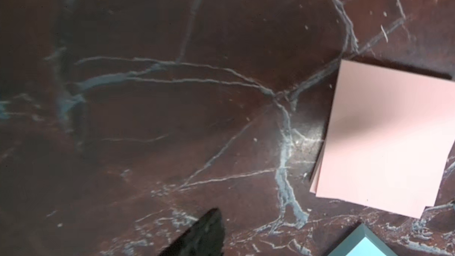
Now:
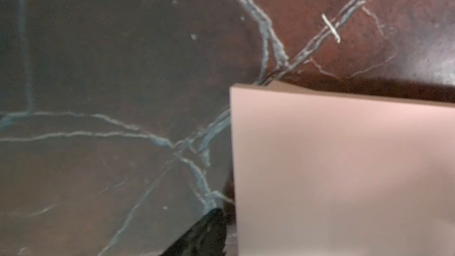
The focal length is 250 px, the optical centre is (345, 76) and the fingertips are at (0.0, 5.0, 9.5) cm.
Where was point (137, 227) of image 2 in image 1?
[229, 154]
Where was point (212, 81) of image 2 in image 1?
[312, 56]
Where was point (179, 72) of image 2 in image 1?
[292, 47]
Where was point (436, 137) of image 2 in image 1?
[443, 98]
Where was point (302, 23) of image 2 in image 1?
[370, 28]
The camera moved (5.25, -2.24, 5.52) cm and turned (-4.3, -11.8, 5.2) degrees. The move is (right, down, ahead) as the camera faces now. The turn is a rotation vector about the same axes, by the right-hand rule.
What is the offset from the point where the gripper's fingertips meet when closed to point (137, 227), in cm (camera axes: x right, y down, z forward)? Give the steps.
Same point in image 1: (229, 154)
Lens distortion: small
Without the rotation = (229, 154) rotated by (4.3, 11.8, -5.2) degrees = (294, 136)
Parallax in x = 294 - 137 = 157 px
Pixels from centre = 294 - 345 = -51 px
Depth = (focal length * move right - pixels from centre * move ahead) / parallax = (250 * 5.25 - (-51) * 5.52) / 157 = (1312.5 - (-281.52)) / 157 = 1594.02 / 157 = 10.2 cm
Right of the camera: about -8.5 cm
Down from the camera: about 5.8 cm
From the fingertips = (right, down, depth) - fingertips = (-8.5, 5.8, 10.2) - (0.0, 5.0, 9.5) = (-8.5, 0.8, 0.7) cm
Is that point where the fingertips would close? no
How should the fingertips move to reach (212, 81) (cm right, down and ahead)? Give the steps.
Same point in image 1: (312, 56)
Lens distortion: small
Without the rotation = (312, 56) rotated by (4.3, 11.8, -5.2) degrees = (361, 38)
Parallax in x = 361 - 212 = 149 px
Pixels from centre = 361 - 345 = 16 px
Depth = (focal length * move right - pixels from centre * move ahead) / parallax = (250 * 5.25 - 16 * 5.52) / 149 = (1312.5 - 88.32) / 149 = 1224.18 / 149 = 8.2 cm
Right of the camera = (x - centre x) * depth / focal length = (212 - 345) * 8.2 / 250 = -4.4 cm
Down from the camera = (y - centre y) * depth / focal length = (81 - 76) * 8.2 / 250 = 0.2 cm
From the fingertips = (right, down, depth) - fingertips = (-4.4, 0.2, 8.2) - (0.0, 5.0, 9.5) = (-4.4, -4.8, -1.3) cm
Is that point where the fingertips would close? no
